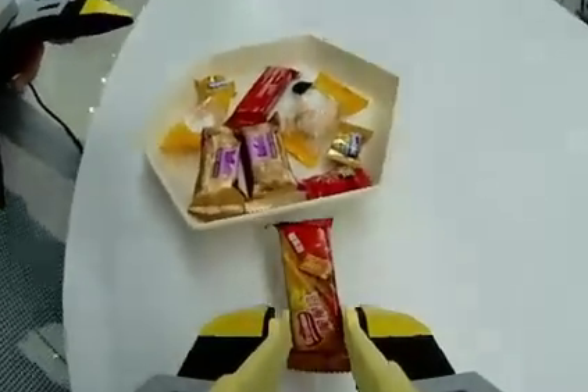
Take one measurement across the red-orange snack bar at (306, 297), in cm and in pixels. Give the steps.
Actual span: about 2.3 cm
Endpoints: (288, 299), (337, 295)
Span in pixels = sqrt((337 - 288)^2 + (299 - 295)^2) = 49 px
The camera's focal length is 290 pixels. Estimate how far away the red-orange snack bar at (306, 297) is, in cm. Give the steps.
Depth = focal length * actual span / span in pixels = 290 * 2.3 / 49 = 13.6 cm
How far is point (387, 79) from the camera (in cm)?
23.7
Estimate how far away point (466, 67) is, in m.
0.303
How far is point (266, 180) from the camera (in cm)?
19.0
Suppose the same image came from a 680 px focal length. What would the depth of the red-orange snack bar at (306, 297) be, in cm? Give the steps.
Depth = focal length * actual span / span in pixels = 680 * 2.3 / 49 = 31.9 cm
